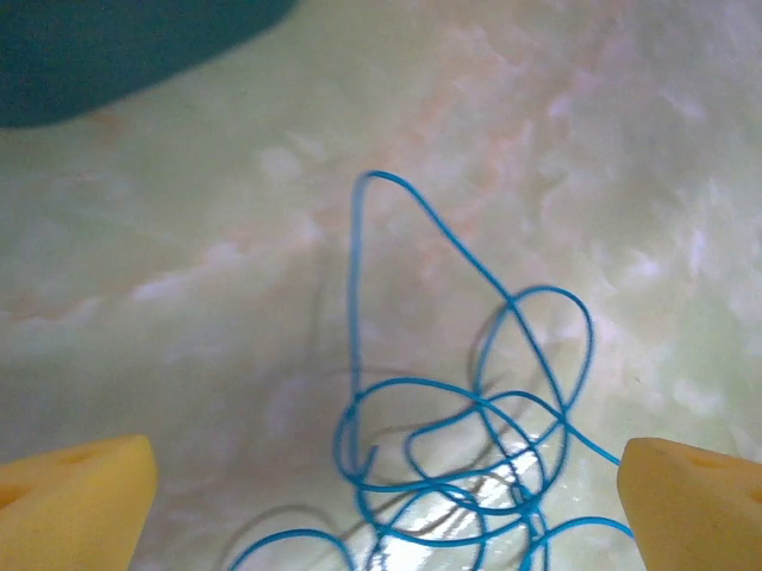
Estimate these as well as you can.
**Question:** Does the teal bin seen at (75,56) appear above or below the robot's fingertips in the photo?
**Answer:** Above.

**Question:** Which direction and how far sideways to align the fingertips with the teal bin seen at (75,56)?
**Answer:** Left by 3.5 inches.

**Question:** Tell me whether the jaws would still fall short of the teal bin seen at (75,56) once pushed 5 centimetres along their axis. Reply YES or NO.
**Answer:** YES.

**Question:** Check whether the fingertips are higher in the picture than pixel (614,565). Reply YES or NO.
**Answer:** YES.

